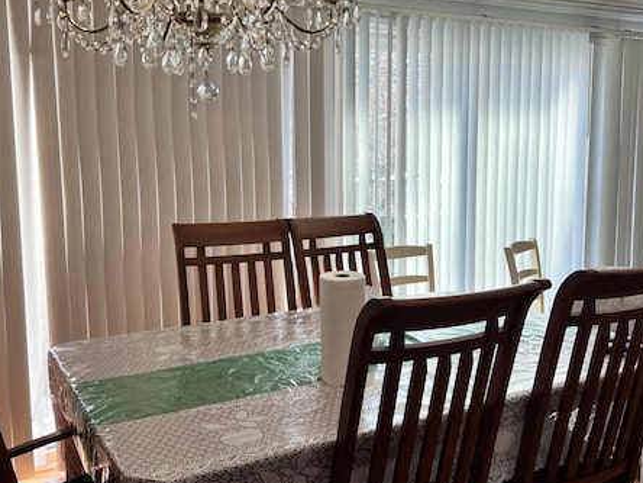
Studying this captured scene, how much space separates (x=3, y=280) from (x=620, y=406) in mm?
2259

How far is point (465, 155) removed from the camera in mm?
3776

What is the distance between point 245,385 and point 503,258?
2.57m

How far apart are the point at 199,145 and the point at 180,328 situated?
101cm

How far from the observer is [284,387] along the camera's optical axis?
1720 mm

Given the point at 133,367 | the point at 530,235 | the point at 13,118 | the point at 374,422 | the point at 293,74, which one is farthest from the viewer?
the point at 530,235

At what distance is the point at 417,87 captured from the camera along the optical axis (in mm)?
3577

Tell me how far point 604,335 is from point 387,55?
2.26m

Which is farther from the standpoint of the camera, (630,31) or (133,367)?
(630,31)

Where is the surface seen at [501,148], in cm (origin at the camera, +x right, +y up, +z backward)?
(106, 54, -389)

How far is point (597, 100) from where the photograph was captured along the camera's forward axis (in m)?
4.26

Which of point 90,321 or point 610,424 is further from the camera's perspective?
point 90,321

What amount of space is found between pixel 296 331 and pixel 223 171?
1.08 m

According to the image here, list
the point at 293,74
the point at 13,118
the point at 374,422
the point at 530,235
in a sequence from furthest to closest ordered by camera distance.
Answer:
1. the point at 530,235
2. the point at 293,74
3. the point at 13,118
4. the point at 374,422

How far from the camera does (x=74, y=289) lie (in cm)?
280

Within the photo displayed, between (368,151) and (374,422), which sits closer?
(374,422)

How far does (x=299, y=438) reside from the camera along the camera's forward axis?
1408mm

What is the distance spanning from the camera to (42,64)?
264 centimetres

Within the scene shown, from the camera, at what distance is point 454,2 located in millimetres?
3711

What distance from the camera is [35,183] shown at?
9.07 feet

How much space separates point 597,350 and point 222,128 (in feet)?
6.43

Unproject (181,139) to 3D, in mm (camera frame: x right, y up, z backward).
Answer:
(-611, 445, -2938)

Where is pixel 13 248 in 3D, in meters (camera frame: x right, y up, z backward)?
(-1.22, -0.03, -2.68)
